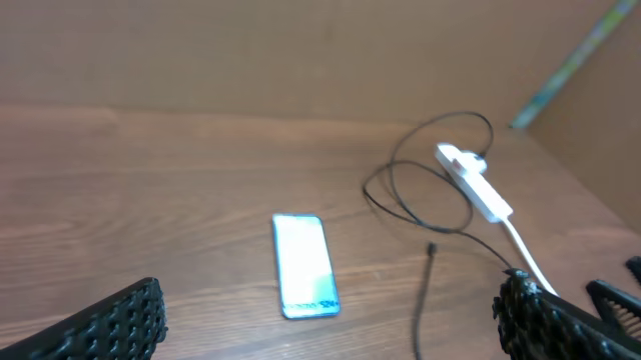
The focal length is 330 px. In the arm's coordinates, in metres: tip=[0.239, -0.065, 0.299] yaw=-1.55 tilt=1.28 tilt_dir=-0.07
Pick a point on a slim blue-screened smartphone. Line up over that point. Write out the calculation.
Slim blue-screened smartphone: at (305, 274)
Where the gripper would land: below the picture
Error right in the picture ≈ 0.071 m
Error up in the picture ≈ 0.188 m
Picture right, in the arm's axes = (cos(yaw), sin(yaw)) = (cos(-1.55), sin(-1.55)) = (0.021, -1.000)
Picture up, in the arm's axes = (-sin(yaw), cos(yaw)) = (1.000, 0.021)
Move = error right · picture right + error up · picture up = 0.071 · (0.021, -1.000) + 0.188 · (1.000, 0.021) = (0.189, -0.067) m
New position = tip + move = (0.239, -0.065) + (0.189, -0.067) = (0.428, -0.132) m
Length of the move = √(0.189² + (-0.067)²) = 0.201 m
Lined up to begin with (within 0.02 m)? 0.201 ≥ 0.02, so no
